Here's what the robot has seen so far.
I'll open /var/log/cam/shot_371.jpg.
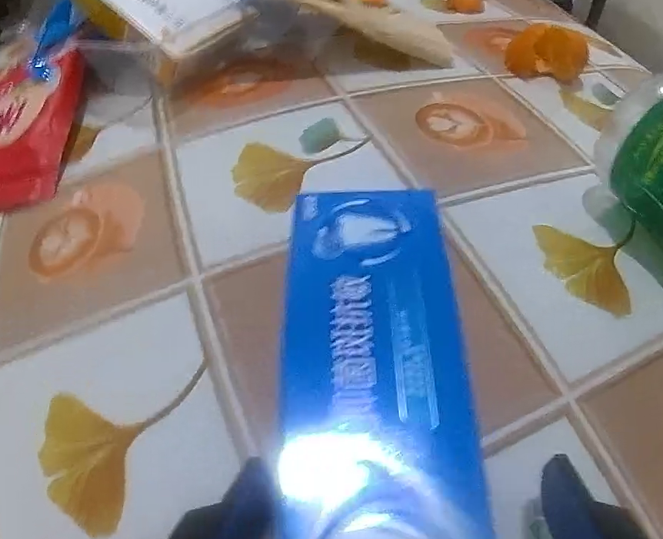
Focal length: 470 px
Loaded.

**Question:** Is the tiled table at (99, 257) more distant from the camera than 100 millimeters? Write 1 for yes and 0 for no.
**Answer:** 1

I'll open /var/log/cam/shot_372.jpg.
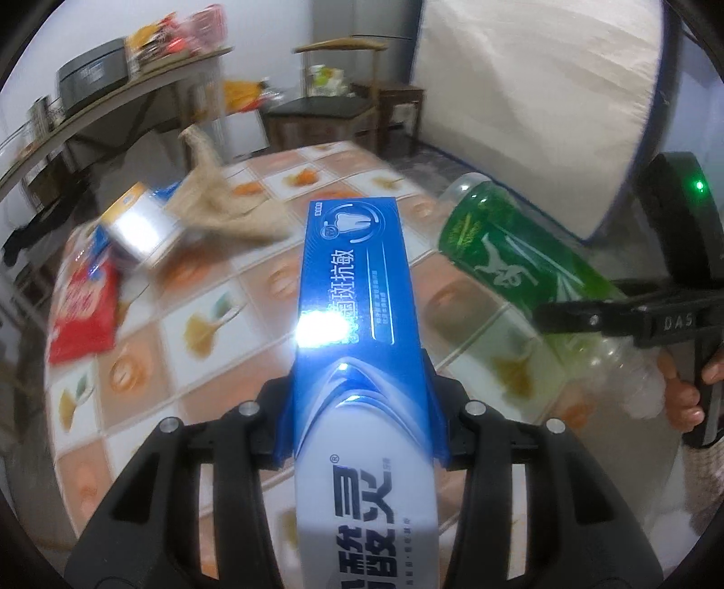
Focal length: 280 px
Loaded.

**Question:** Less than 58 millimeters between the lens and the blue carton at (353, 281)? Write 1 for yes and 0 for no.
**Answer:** 0

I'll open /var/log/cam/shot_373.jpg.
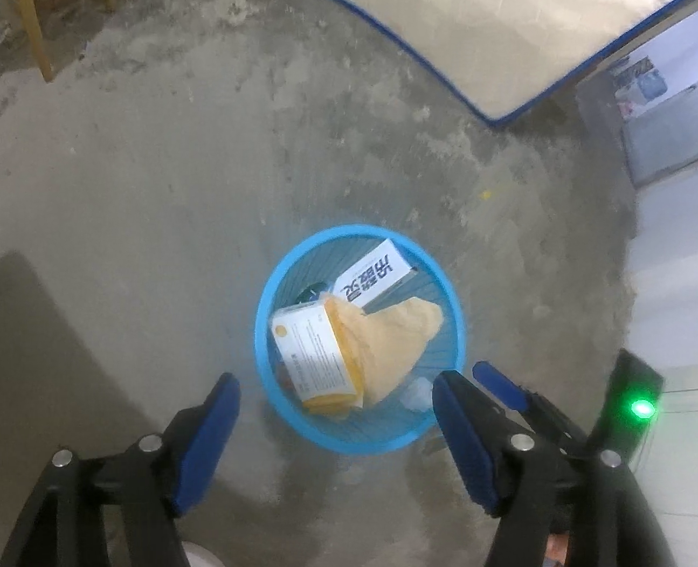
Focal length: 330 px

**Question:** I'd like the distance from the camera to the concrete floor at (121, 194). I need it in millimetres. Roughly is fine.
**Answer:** The concrete floor at (121, 194) appears at a camera distance of 472 millimeters.

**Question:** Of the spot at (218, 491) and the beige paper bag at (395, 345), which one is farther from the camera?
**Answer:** Of the beige paper bag at (395, 345) and the spot at (218, 491), the camera is farther from the spot at (218, 491).

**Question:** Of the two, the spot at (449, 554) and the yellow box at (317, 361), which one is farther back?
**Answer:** Of the spot at (449, 554) and the yellow box at (317, 361), the one farther from the camera is the spot at (449, 554).

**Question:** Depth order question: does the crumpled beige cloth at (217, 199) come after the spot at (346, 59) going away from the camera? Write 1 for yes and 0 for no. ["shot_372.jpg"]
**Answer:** 0

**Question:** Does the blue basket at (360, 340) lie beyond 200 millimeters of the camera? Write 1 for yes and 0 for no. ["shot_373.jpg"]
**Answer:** 1

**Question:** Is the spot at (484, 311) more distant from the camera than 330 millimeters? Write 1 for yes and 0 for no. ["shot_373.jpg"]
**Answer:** 1

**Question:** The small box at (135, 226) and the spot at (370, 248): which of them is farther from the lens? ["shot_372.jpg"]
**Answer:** Looking at the small box at (135, 226) and the spot at (370, 248), the one further back is the small box at (135, 226).

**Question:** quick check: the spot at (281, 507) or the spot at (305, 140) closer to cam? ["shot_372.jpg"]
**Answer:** Looking at the spot at (281, 507) and the spot at (305, 140), what sits nearer the lens is the spot at (281, 507).

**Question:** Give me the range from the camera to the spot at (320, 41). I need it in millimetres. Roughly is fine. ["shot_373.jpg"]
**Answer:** Relative to the camera, the spot at (320, 41) sits at a depth of 732 millimeters.

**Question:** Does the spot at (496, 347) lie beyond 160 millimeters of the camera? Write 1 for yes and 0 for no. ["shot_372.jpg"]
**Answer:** 1

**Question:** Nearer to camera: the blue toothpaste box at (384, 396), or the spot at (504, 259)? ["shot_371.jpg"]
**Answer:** Between the blue toothpaste box at (384, 396) and the spot at (504, 259), the one more in the foreground is the blue toothpaste box at (384, 396).

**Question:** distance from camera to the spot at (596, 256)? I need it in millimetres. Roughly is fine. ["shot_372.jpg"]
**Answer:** As far as I can tell, the spot at (596, 256) is 1060 millimeters from the camera.

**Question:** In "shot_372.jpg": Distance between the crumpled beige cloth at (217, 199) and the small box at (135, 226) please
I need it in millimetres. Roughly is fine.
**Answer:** As the crow flies, the crumpled beige cloth at (217, 199) to the small box at (135, 226) is 111 millimeters.

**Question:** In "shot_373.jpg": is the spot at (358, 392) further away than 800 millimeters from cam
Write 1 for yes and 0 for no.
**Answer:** 0

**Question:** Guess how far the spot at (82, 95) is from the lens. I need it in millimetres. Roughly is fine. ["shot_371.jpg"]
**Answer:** The spot at (82, 95) appears at a camera distance of 282 millimeters.

